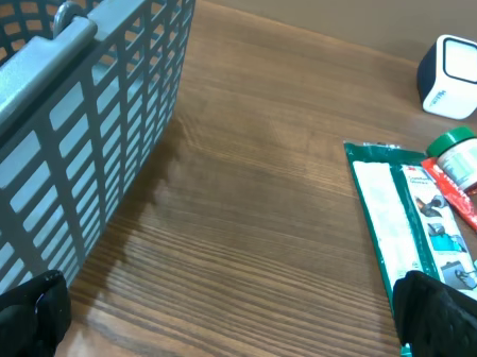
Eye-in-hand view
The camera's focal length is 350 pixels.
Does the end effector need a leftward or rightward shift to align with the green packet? right
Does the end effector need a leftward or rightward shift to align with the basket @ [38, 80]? left
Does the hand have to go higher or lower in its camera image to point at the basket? up
